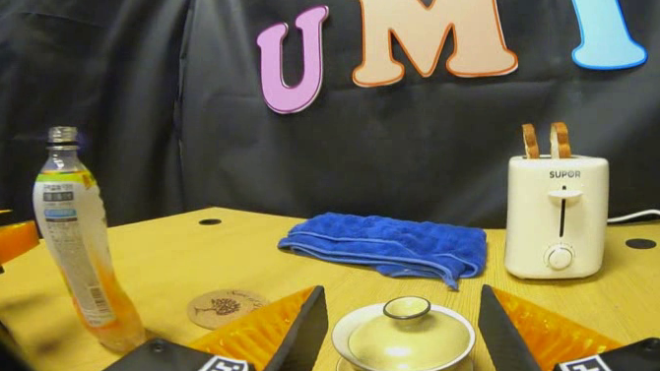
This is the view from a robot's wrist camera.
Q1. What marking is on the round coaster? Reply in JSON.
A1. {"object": "round coaster", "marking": "dark tree-like design with writing"}

Q2. I'm trying to tell which is farther from the camera, the surface at 600,137 or the round coaster at 226,306. Tell me briefly.
A2. the surface at 600,137

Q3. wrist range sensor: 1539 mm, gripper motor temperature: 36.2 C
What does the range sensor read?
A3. 1539 mm

Q4. Tell me how far into the scene the toaster at 558,216 sits, measured from the camera. Use cm. Tell me briefly.
A4. Around 31.5 centimetres.

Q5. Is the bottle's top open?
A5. Yes, the bottle has no cap on it.

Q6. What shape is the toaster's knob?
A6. Round

